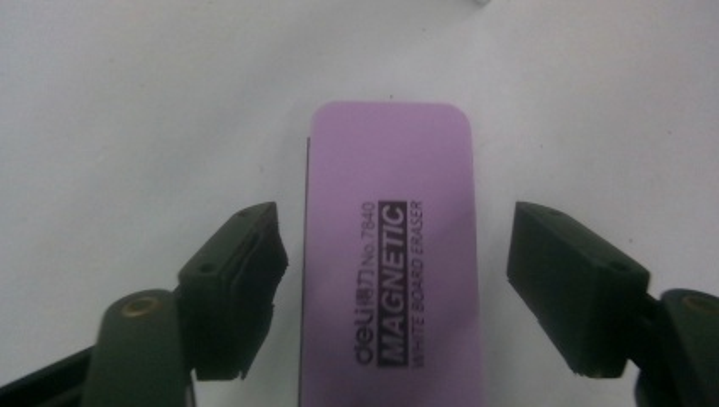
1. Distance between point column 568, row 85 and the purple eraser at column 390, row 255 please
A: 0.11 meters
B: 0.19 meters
A
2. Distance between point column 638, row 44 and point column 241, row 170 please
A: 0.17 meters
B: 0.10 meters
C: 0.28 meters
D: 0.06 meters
A
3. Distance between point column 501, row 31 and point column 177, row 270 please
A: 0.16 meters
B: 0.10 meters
A
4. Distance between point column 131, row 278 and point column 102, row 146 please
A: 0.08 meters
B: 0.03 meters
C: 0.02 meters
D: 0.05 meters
D
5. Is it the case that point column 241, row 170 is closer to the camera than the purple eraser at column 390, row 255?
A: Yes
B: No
B
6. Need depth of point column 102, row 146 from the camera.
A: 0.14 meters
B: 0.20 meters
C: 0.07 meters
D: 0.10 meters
A
